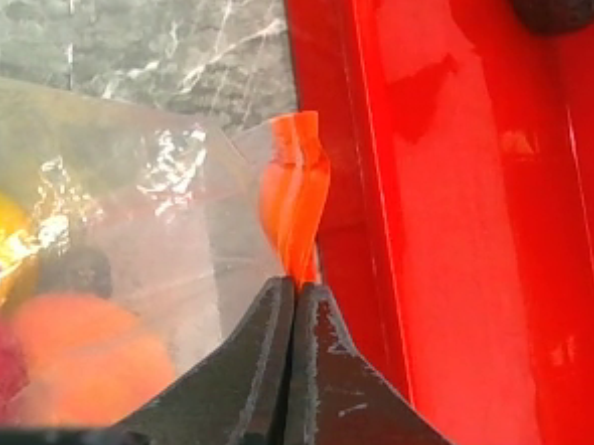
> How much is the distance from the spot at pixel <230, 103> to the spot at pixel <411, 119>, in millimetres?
My estimate is 129 mm.
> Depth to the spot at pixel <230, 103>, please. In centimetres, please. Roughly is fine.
Roughly 41 cm.
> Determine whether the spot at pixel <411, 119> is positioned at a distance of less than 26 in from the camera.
yes
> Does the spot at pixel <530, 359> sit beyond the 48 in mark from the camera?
no
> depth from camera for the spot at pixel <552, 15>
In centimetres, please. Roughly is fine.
It's 54 cm away.
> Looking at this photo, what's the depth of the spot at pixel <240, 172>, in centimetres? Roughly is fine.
Somewhere near 41 cm.
